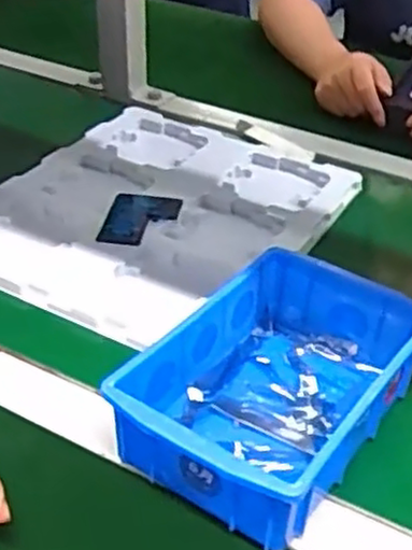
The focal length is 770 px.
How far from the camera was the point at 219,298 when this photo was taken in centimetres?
52.4

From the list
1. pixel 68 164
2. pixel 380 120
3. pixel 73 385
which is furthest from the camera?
pixel 380 120

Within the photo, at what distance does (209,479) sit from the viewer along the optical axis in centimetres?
43.5

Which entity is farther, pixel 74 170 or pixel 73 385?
pixel 74 170

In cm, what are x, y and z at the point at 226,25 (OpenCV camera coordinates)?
(3.0, -36.4, 113.6)

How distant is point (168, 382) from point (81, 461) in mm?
74

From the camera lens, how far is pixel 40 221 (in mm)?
708

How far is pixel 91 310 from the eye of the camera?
592 millimetres

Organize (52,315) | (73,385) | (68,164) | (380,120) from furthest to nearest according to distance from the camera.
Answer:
1. (380,120)
2. (68,164)
3. (52,315)
4. (73,385)

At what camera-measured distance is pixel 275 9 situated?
108.8cm

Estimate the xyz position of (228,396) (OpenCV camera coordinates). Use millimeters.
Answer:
(15, 83, 524)

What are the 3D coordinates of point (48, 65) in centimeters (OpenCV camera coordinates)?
(-20.2, -26.9, 100.0)

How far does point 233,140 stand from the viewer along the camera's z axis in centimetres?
83.3

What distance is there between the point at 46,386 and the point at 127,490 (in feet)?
0.391

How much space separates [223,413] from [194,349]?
0.049 metres

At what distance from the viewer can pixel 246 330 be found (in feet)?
1.872

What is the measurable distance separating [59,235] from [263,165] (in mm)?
234

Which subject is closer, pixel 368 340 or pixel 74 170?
pixel 368 340

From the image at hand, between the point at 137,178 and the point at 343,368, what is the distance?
0.322 metres

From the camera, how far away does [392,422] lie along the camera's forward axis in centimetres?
52.7

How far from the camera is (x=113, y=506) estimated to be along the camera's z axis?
1.502 ft

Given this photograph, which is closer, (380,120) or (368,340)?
(368,340)

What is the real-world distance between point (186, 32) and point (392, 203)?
384mm
